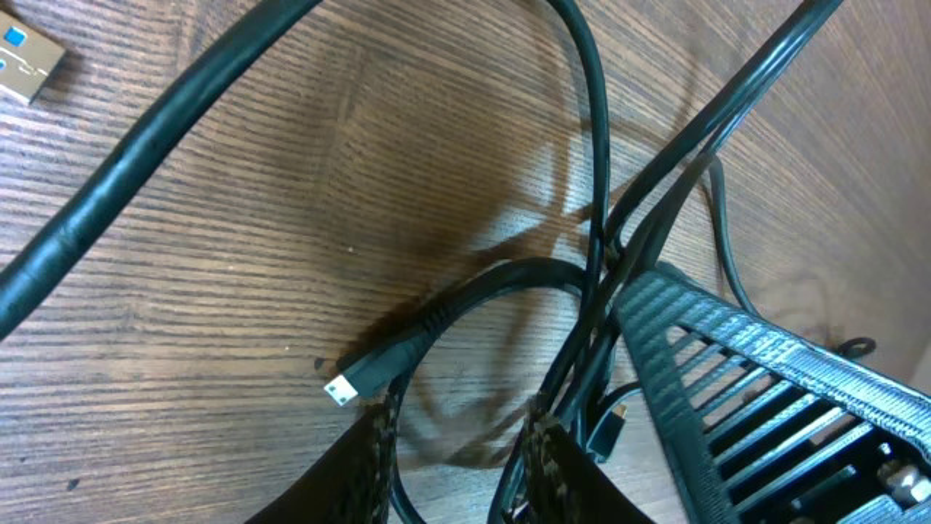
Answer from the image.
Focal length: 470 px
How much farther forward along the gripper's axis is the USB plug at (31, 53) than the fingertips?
24 mm

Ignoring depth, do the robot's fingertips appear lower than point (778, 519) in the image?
no

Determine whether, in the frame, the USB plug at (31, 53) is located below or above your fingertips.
above

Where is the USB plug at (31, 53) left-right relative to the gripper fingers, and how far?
left by 80 mm

